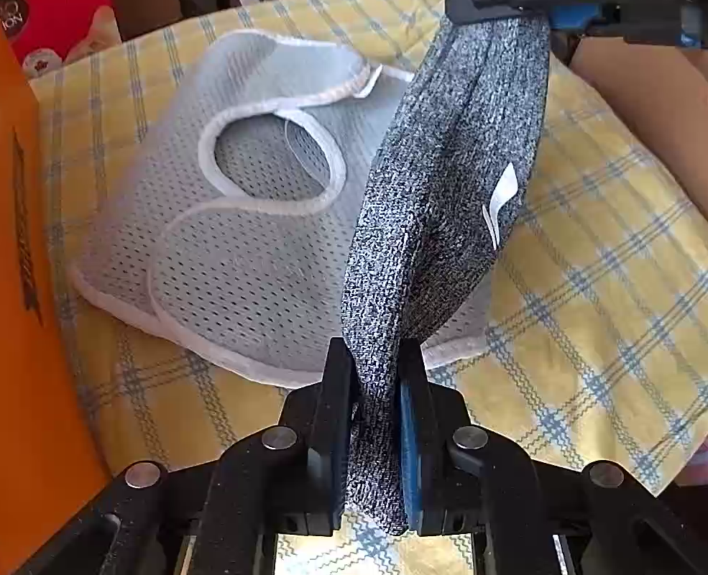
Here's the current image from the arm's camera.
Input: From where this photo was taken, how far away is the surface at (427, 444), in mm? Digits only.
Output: 80
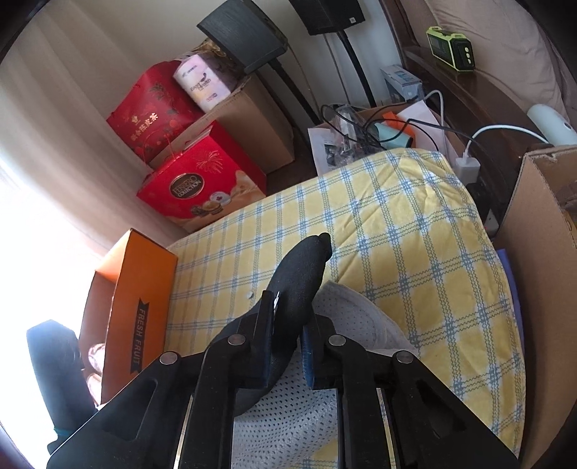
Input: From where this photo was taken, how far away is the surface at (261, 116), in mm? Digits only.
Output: 499
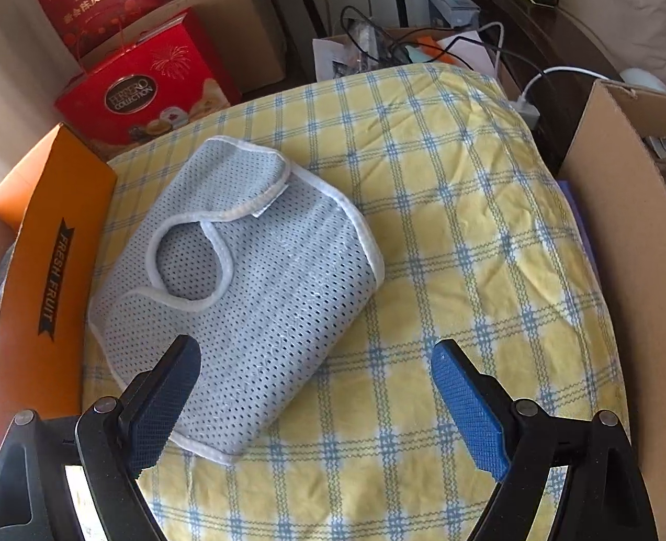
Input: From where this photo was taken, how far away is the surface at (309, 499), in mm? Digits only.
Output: 137
